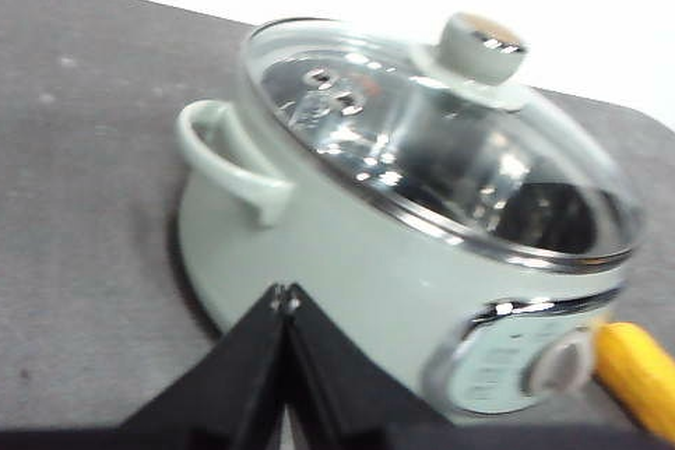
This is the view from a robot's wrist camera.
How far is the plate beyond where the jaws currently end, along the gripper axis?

I can't find the plate in this picture.

